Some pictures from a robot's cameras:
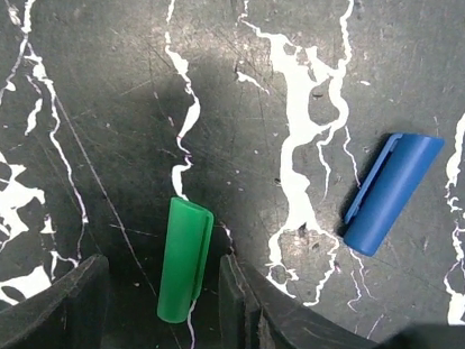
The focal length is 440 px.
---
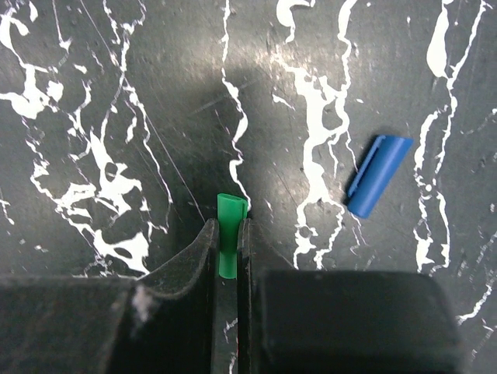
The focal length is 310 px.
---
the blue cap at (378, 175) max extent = 4.0 cm.
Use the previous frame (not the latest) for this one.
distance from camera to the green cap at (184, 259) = 14.3 cm.
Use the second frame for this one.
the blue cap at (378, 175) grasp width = 1.4 cm.
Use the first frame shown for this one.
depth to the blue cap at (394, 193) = 13.5 cm.
